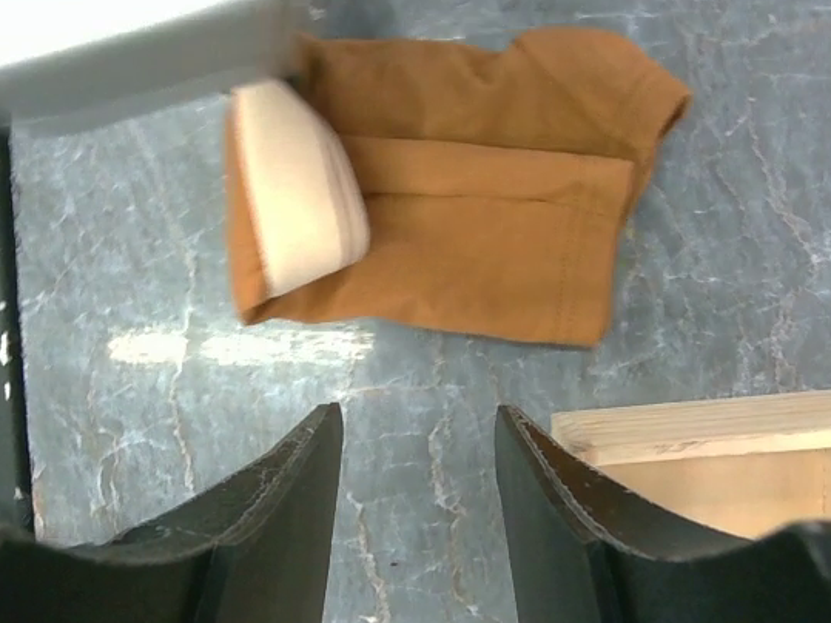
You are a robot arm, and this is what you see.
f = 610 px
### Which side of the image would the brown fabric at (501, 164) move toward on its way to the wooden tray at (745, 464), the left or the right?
Right

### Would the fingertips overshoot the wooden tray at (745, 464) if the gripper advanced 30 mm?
No

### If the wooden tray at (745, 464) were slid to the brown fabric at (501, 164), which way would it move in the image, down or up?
Up

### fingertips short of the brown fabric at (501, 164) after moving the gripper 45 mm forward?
Yes

